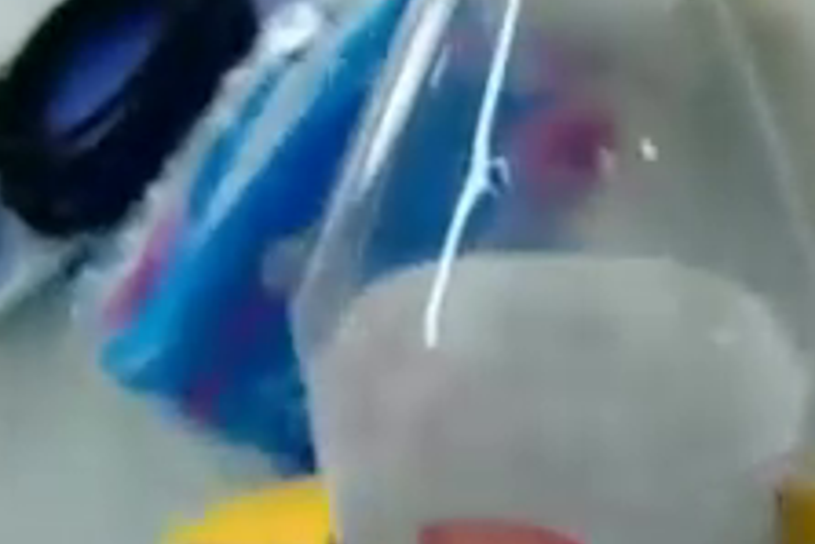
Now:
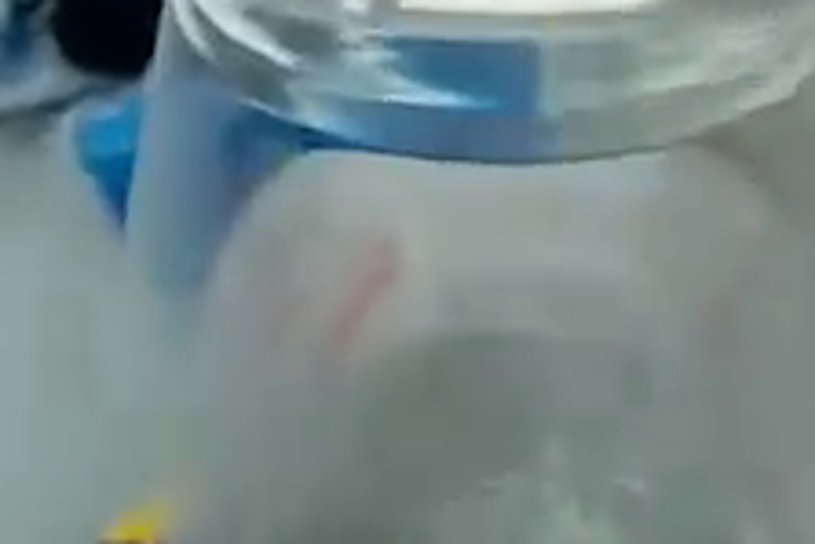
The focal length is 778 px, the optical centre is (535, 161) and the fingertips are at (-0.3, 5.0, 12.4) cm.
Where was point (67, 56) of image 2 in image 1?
[37, 229]
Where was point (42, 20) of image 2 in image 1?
out of view
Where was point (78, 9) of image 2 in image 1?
[26, 173]
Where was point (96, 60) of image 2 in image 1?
[73, 221]
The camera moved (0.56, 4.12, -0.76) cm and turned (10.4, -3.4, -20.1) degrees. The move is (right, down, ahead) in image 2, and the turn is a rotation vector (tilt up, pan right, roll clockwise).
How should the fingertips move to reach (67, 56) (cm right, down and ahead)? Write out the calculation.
In image 1: (37, 229)
Lens distortion: noticeable, but triangulation still works here
Without the rotation = (37, 229) rotated by (-10.4, 3.4, 20.1) degrees = (76, 201)
Parallax in y = 201 - 56 = 145 px
Pixels from centre = 201 - 161 = 40 px
Depth = (focal length * move down - pixels from centre * move ahead) / parallax = (778 * 4.12 - 40 * (-0.76)) / 145 = (3205.36 - (-30.4)) / 145 = 3235.76 / 145 = 22.3 cm
Right of the camera ~ -15.6 cm
Down from the camera ~ -3.5 cm
Offset = (right, down, depth) - fingertips = (-15.6, -3.5, 22.3) - (-0.3, 5.0, 12.4) = (-15.3, -8.5, 9.9) cm
Would closing now pinch that exact spot? no
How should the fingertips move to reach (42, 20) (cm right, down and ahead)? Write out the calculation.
In image 1: out of view, so can't triangulate
Depth ~ 23.2 cm
Right of the camera ~ -17.5 cm
Down from the camera ~ -5.0 cm
Offset = (right, down, depth) - fingertips = (-17.5, -5.0, 23.2) - (-0.3, 5.0, 12.4) = (-17.2, -10.0, 10.8) cm
Would closing now pinch that exact spot? no
